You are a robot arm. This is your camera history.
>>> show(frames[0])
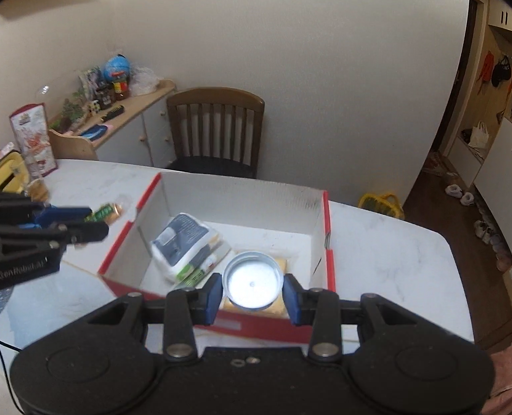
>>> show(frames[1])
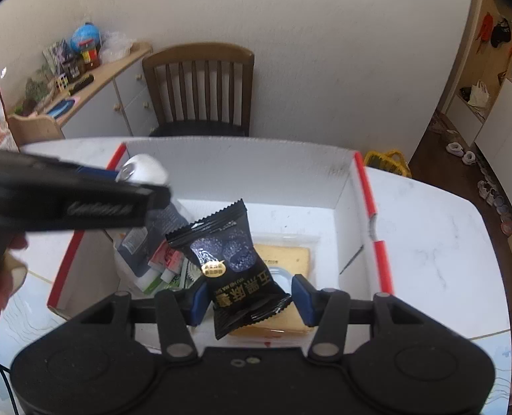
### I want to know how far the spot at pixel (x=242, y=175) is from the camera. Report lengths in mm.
Around 301mm

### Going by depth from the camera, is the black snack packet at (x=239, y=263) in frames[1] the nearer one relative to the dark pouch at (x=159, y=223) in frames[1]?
Yes

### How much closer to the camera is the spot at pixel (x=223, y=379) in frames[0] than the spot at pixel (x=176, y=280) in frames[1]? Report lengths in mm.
206mm

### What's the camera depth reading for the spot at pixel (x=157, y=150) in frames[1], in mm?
Around 275mm

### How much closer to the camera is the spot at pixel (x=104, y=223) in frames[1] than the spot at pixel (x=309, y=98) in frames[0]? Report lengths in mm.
918mm

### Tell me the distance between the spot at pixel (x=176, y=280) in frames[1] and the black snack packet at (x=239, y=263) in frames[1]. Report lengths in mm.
Around 150mm

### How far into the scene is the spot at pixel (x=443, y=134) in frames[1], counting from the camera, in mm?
Around 1890mm

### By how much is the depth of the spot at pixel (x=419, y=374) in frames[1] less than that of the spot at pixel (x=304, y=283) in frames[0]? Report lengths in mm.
339mm

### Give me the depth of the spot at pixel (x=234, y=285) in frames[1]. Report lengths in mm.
Around 127mm

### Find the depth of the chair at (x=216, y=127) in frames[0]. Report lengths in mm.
Around 1141mm

